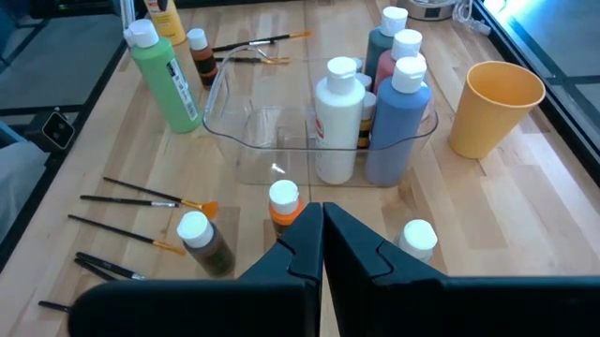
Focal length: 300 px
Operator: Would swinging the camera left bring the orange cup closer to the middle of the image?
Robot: no
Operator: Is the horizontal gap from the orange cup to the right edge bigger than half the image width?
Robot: no
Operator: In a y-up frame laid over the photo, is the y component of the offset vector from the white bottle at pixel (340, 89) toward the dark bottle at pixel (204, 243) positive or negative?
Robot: negative
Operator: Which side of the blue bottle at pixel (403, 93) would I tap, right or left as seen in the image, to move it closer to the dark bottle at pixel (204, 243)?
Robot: right
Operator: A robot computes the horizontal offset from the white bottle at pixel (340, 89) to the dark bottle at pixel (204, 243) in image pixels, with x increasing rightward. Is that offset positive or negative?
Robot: negative
